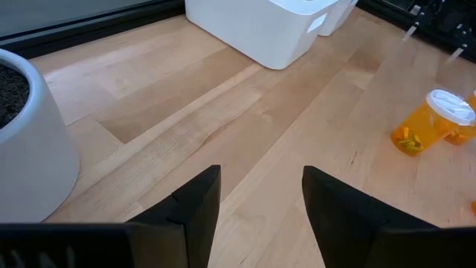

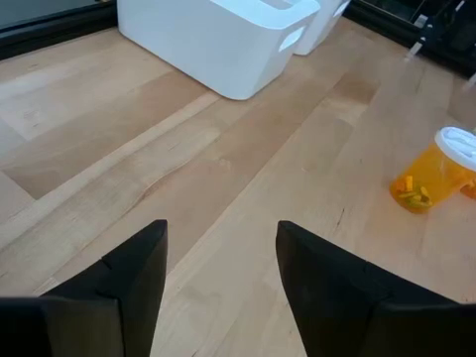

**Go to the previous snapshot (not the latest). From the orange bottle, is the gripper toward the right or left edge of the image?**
left

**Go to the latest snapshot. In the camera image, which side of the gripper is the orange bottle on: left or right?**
right

